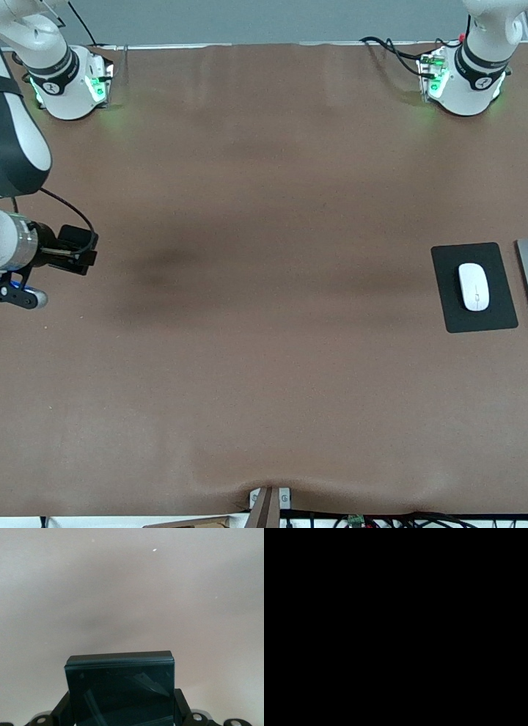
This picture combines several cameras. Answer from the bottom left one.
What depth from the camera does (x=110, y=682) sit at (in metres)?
0.128

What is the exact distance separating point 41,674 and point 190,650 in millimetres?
326

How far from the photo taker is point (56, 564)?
0.320 metres

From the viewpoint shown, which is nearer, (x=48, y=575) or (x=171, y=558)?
(x=171, y=558)

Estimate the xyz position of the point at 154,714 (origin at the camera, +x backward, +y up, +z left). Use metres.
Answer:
(-0.134, -0.061, -0.016)

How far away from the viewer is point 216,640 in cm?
37.1

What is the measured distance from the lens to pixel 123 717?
13.5cm

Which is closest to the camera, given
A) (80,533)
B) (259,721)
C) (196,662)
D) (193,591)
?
(80,533)

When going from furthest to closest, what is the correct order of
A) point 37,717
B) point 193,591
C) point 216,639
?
point 216,639, point 193,591, point 37,717

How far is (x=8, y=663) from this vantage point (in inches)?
16.42

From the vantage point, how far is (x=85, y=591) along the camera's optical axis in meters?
0.339

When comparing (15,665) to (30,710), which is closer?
(15,665)

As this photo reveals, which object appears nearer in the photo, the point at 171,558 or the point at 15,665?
the point at 171,558

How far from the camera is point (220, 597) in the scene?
332 millimetres

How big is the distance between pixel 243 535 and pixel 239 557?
33 mm

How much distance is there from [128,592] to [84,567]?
0.084 m

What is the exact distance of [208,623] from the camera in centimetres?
35.6

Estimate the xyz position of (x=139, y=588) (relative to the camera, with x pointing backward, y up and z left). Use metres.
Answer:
(-0.332, 0.066, -0.014)

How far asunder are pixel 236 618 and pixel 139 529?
0.233m

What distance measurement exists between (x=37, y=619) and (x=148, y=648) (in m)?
0.221

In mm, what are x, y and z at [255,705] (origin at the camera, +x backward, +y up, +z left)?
(-445, -188, -294)

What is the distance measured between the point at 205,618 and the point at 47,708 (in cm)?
42.6

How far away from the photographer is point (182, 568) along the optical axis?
313 mm
